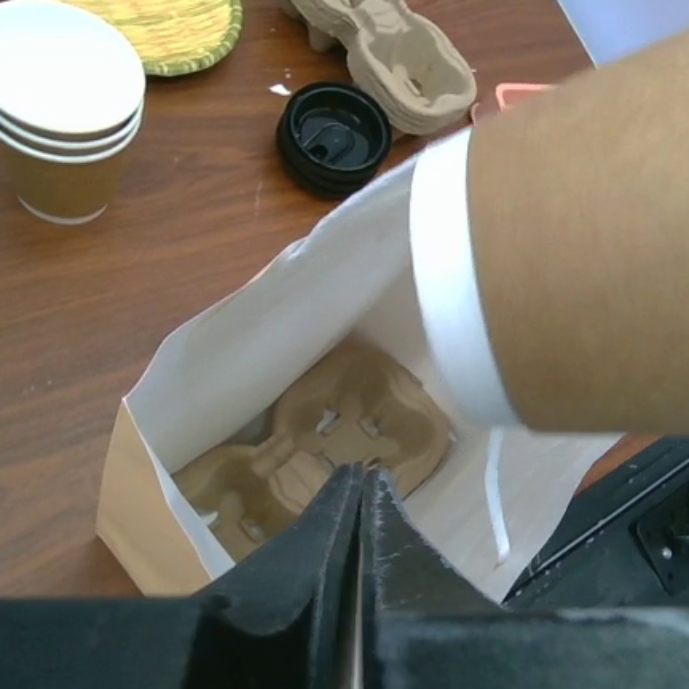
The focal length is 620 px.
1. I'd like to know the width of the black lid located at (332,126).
8.6 cm
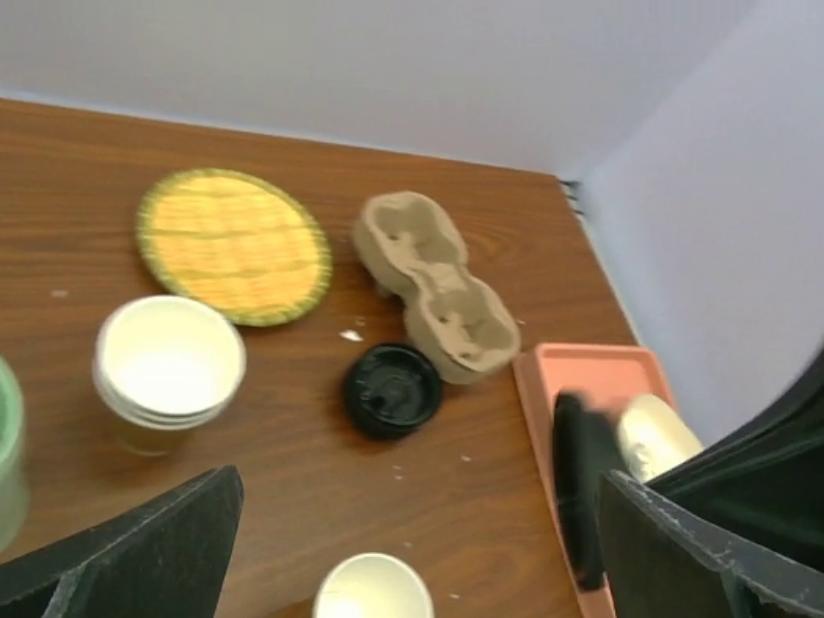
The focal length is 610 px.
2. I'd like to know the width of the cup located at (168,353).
9.5 cm
